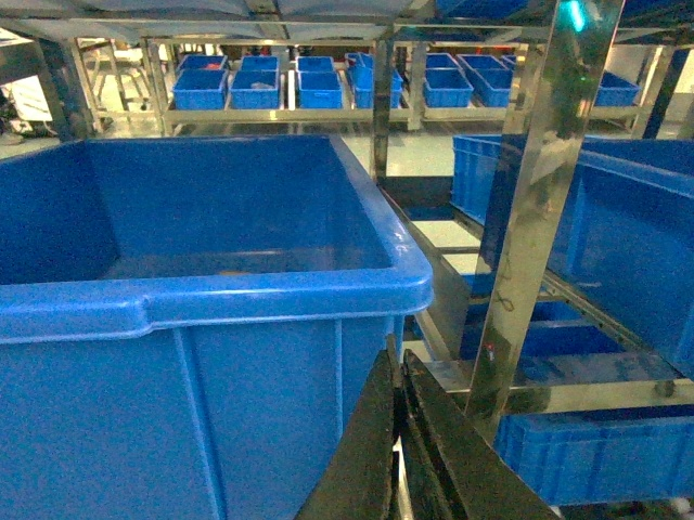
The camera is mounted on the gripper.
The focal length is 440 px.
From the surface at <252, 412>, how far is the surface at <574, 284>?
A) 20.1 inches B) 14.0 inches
A
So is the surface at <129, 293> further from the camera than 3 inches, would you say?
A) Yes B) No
A
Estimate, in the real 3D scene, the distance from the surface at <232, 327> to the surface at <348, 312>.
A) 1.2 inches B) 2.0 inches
B
